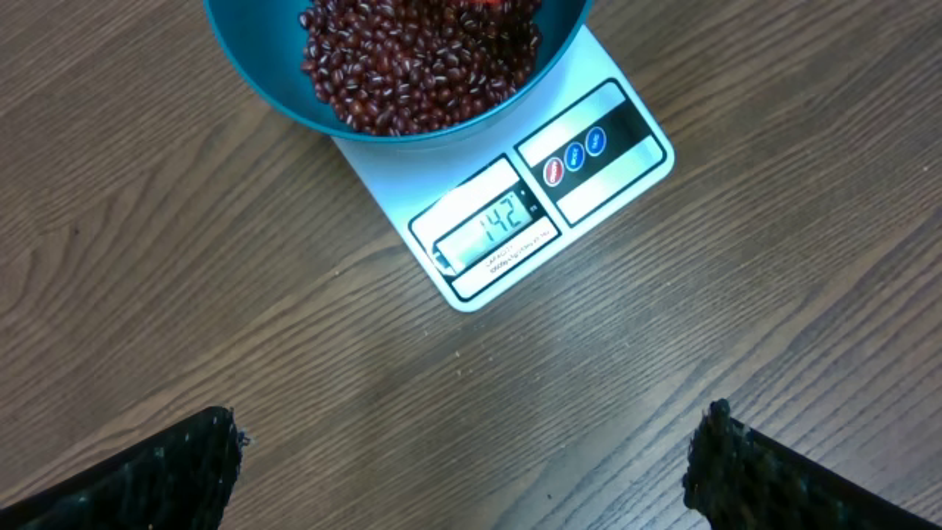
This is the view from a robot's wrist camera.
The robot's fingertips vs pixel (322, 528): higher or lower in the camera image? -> higher
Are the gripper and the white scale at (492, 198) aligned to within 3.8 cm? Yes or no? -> yes
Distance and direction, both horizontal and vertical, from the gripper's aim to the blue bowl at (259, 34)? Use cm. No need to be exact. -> left 10 cm, up 7 cm
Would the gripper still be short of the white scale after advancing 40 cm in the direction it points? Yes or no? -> no
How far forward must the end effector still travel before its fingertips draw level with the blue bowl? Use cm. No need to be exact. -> approximately 18 cm
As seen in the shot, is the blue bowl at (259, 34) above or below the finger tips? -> above
